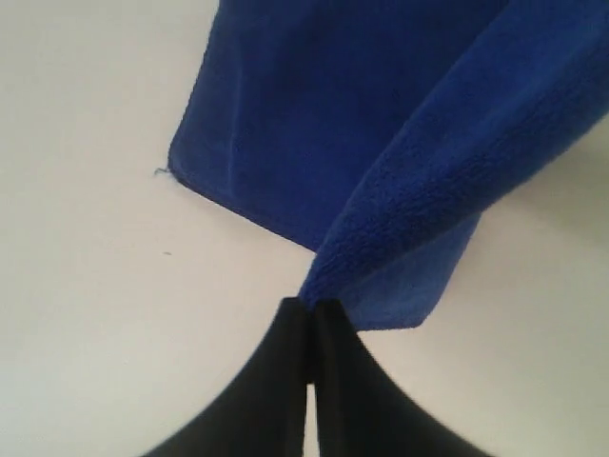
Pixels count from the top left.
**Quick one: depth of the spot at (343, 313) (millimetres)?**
105 millimetres.

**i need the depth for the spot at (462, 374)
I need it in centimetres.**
24.4 centimetres.

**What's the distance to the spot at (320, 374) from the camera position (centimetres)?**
9.0 centimetres.

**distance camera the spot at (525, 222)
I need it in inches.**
9.2 inches.

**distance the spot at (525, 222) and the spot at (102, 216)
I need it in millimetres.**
285 millimetres.

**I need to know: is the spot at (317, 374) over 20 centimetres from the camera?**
Nope.

